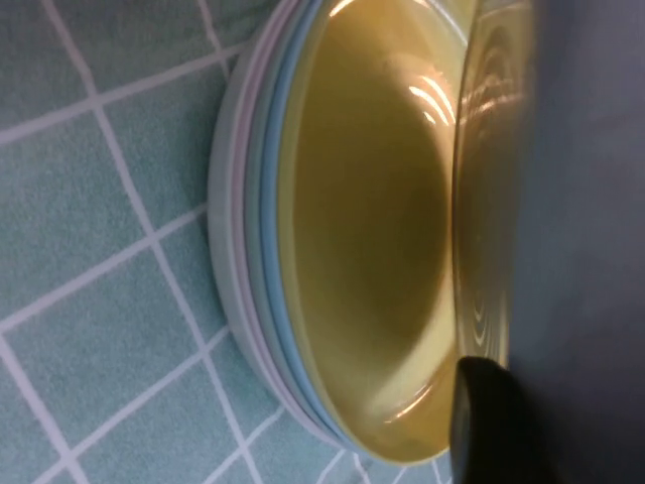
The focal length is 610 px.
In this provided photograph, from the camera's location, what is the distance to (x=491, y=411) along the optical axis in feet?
0.30

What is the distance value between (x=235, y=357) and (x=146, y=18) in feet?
0.35

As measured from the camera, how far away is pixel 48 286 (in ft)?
0.51

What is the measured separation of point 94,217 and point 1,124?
32 millimetres

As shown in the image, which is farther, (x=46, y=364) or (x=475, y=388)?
(x=46, y=364)

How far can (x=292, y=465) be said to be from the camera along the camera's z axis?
23.2cm

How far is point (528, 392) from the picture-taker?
9.6 cm

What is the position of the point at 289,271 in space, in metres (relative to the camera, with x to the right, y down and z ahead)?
(-0.010, 0.007, 0.178)

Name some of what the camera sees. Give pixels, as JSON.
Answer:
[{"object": "yellow plate", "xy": [373, 232]}, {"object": "held plate", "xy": [490, 192]}]

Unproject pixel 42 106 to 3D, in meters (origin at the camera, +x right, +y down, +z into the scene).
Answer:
(-0.069, -0.035, 0.152)

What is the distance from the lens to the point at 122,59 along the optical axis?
0.552ft

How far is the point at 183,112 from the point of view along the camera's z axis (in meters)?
0.18

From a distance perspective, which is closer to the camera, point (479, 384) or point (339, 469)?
point (479, 384)

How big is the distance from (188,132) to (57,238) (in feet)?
0.17

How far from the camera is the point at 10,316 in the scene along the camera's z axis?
0.15 m

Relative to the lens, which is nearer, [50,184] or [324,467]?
[50,184]

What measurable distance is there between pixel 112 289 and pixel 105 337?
0.01 meters

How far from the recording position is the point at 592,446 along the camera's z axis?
0.09m
